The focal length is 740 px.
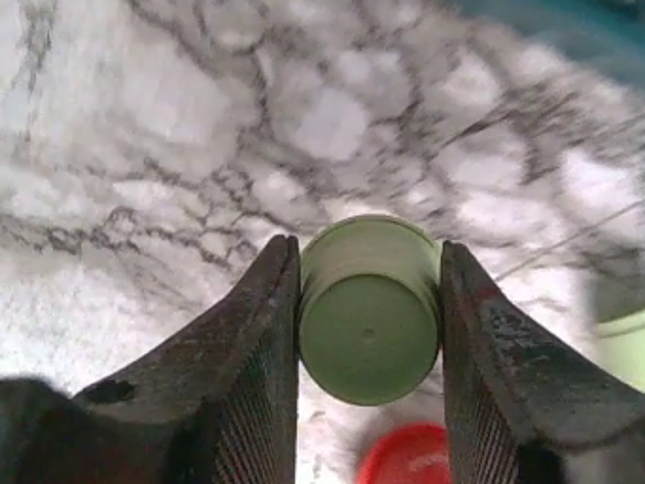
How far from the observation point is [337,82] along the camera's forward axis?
0.214 meters

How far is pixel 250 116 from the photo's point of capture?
0.213 metres

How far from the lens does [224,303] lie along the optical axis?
108mm

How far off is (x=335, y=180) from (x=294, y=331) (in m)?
0.121

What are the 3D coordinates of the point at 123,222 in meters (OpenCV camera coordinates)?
(-0.055, -0.006, 0.213)

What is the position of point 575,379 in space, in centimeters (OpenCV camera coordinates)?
(2.8, 1.5, 8.0)

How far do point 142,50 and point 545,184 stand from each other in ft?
0.408

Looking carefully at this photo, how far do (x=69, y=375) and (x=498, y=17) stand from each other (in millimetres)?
153

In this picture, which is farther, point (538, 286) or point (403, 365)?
point (538, 286)

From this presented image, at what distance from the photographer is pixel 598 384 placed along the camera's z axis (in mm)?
79

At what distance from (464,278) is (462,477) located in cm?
3.2

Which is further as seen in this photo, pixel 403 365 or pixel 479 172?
pixel 479 172

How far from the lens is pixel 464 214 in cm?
21.8

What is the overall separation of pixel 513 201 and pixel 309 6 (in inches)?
3.29

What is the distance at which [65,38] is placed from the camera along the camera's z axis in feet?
0.684

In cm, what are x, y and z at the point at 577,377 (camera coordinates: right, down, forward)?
(2.8, 1.5, 8.1)

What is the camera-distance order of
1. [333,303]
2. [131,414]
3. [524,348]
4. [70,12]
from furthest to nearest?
1. [70,12]
2. [333,303]
3. [524,348]
4. [131,414]

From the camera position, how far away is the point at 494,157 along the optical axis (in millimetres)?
218

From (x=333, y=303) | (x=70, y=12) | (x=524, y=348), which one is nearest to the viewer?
(x=524, y=348)

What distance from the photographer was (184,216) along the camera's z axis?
0.701ft

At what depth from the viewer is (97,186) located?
0.212 metres

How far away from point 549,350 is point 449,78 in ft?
0.459

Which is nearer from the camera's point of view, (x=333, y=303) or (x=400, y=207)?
(x=333, y=303)
